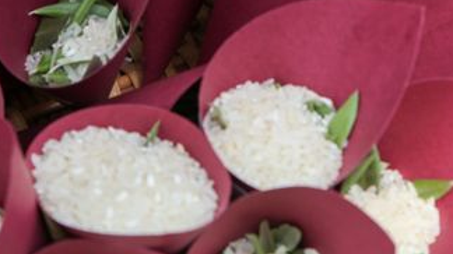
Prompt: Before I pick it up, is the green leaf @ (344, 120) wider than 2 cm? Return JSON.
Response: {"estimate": false}

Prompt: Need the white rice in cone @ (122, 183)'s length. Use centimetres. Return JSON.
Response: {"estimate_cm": 7.2}

